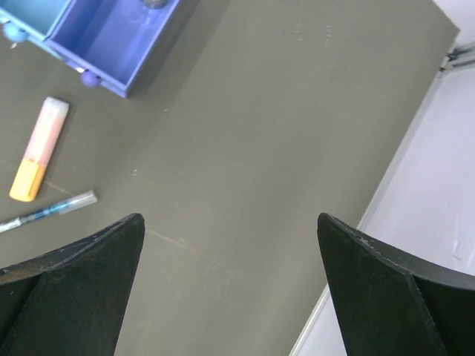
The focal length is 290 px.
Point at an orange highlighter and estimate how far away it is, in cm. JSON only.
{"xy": [48, 126], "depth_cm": 31.5}
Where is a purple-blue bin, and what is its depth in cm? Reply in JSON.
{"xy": [105, 38], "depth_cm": 32.9}
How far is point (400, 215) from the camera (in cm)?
48.5
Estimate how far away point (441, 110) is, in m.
0.512
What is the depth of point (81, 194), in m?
0.344
